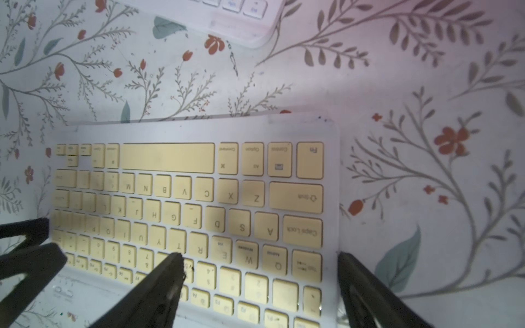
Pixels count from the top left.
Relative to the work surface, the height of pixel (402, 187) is 0 centimetres.
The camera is 11 centimetres above the work surface.
